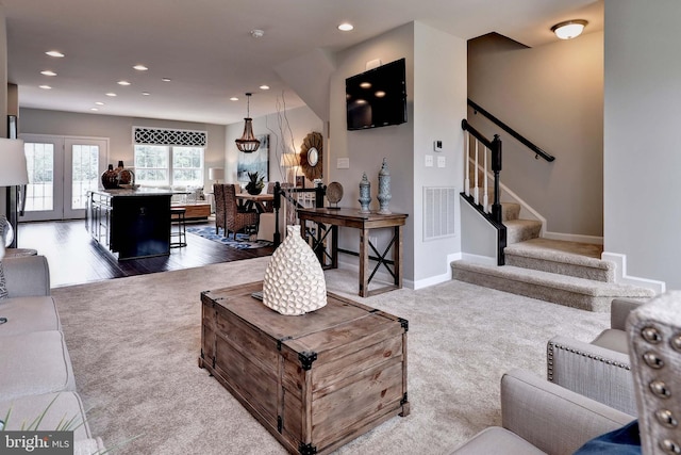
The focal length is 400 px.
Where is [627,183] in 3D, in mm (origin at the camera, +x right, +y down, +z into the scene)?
(2480, -377, 3434)

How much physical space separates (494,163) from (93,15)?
4375 millimetres

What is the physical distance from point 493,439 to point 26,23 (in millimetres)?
5583

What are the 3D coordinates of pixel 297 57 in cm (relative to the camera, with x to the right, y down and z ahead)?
(-56, -223, 520)

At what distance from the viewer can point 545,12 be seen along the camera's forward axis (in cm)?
388

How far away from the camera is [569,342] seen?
1.41m

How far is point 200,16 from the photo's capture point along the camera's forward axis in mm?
3941

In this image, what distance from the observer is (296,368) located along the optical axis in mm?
1517

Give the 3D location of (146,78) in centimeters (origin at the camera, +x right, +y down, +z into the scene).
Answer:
(-315, -242, 644)

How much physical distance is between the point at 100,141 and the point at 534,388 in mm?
11895

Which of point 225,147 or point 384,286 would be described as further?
point 225,147

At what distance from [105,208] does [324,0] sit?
452cm

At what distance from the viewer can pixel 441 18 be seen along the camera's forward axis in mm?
3934

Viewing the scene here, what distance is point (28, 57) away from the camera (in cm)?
534

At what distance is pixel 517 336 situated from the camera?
2.88m

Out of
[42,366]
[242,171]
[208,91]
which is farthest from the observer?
[242,171]

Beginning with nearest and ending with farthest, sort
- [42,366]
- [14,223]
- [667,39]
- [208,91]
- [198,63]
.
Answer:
[42,366] < [667,39] < [14,223] < [198,63] < [208,91]

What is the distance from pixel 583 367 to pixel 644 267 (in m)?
2.73

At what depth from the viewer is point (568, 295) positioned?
3568 millimetres

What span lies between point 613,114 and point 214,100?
7176mm

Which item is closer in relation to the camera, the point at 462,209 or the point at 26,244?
the point at 462,209

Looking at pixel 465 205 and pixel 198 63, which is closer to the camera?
pixel 465 205

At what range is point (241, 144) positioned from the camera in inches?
326
